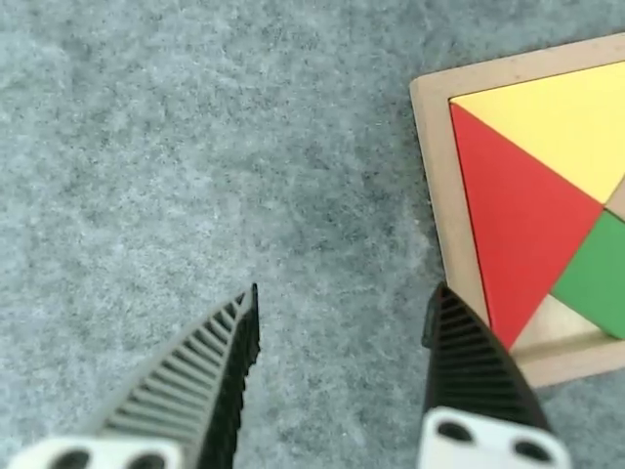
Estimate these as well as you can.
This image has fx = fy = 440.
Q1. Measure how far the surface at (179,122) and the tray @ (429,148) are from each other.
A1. around 94 millimetres

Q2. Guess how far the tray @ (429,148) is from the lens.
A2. around 162 millimetres

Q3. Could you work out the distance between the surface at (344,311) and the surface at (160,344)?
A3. around 73 millimetres

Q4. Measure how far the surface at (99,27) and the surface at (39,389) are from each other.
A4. around 140 millimetres

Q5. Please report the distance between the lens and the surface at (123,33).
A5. around 164 millimetres

